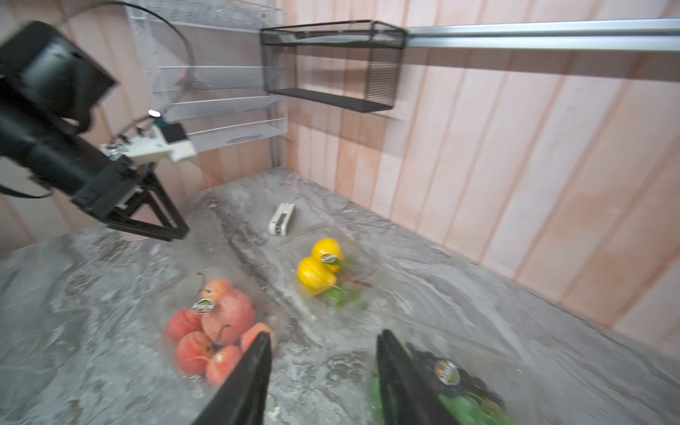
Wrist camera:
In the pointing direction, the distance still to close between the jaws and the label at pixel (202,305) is 19 cm.
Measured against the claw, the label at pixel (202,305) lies left.
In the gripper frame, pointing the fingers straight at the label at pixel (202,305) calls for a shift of 19 cm to the left and 19 cm down.
